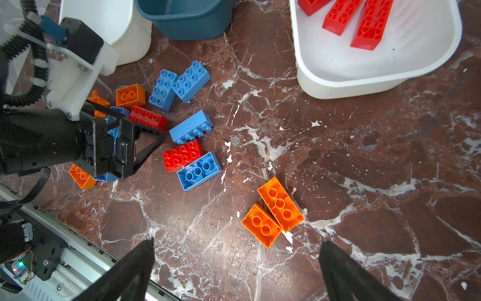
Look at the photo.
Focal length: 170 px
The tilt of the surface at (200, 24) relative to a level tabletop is 80°.
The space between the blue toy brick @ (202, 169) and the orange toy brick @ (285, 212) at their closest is 6.5 centimetres.
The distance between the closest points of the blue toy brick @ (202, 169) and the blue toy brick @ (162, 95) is 10.6 centimetres.
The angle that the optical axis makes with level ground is 77°.
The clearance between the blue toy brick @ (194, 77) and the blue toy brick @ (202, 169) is 9.9 centimetres.
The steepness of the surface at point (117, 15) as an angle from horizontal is 0°.
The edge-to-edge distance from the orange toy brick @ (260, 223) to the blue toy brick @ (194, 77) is 19.9 centimetres.
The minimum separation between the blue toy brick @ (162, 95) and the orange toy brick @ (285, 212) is 20.8 centimetres.
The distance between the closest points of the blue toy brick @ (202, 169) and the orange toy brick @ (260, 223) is 7.0 centimetres.
